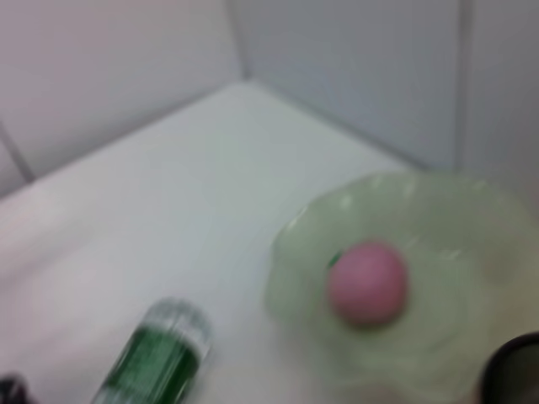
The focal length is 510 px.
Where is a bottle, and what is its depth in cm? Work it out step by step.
Location: (156, 368)
Edge pixels: (127, 345), (191, 383)
Apparent size = sqrt((191 - 127)^2 + (383 - 345)^2) = 74 px
Real size ≈ 5.6 cm
Distance from the camera = focal length * real size / apparent size = 510 * 5.6 / 74 = 38.6 cm
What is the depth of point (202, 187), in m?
0.62
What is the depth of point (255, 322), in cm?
44.8
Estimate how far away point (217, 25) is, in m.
0.76
